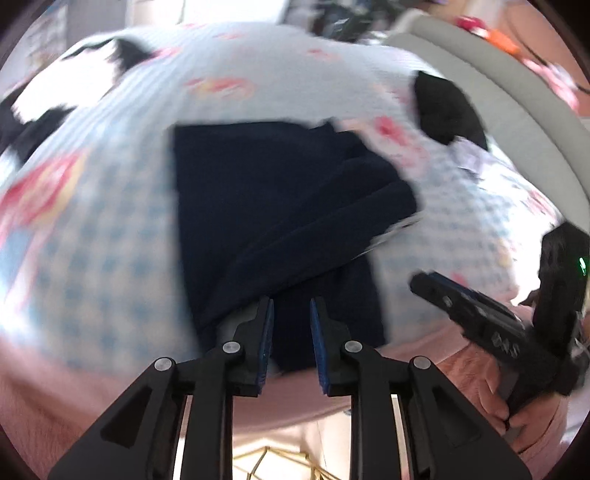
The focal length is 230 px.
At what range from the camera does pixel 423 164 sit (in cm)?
35.6

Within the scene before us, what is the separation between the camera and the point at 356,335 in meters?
0.162

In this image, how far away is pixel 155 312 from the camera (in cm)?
12.7

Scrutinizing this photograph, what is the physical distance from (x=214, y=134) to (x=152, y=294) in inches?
7.07

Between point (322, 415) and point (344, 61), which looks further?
point (344, 61)

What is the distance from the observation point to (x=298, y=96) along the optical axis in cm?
35.5

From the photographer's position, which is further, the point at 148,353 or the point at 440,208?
the point at 440,208

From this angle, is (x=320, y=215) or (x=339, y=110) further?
(x=339, y=110)

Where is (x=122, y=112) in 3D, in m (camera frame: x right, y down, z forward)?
(-0.237, -0.188, 0.215)

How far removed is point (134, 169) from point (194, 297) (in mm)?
148

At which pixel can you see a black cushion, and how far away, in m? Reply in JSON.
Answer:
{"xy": [447, 110], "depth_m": 0.398}

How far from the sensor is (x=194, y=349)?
0.126 meters

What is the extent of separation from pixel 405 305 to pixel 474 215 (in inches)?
10.64

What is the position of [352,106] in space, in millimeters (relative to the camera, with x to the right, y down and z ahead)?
(132, -289, 400)

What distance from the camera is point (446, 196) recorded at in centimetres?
30.8

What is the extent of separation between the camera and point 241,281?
150mm

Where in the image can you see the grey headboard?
[516, 110]

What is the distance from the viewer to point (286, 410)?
0.121 meters

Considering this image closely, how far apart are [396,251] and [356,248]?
6.3 cm
